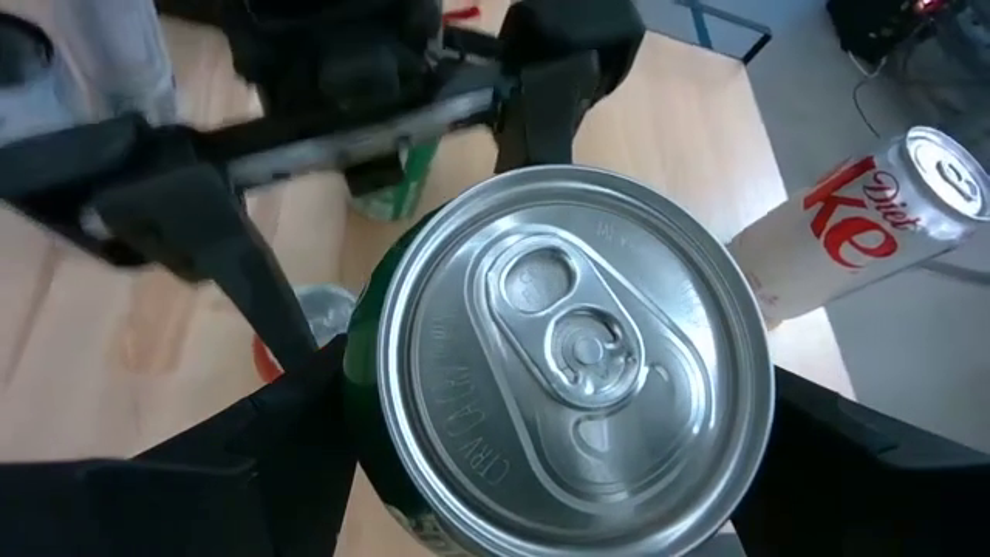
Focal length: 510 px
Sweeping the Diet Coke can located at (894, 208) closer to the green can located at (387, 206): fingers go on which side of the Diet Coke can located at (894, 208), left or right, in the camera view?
Right.
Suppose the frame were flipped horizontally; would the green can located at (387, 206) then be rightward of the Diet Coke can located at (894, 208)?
Yes.
